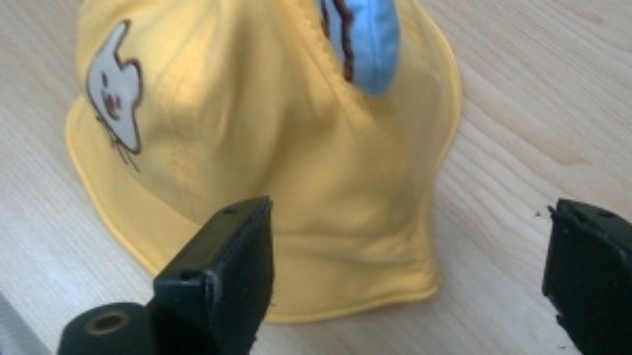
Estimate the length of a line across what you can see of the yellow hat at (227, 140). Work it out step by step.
Physical span ≈ 19.5 cm
Opposite edges: (68, 140), (450, 140)
Apparent span = 450 - 68 = 382 px
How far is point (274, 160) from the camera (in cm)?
15.2
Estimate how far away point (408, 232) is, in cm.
18.4
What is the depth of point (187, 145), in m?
0.14
